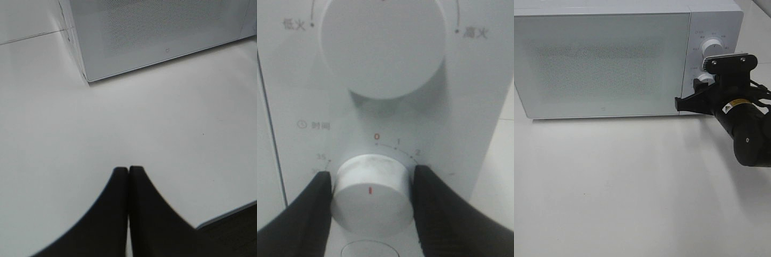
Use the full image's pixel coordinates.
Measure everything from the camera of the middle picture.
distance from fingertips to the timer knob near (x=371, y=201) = 0.004 metres
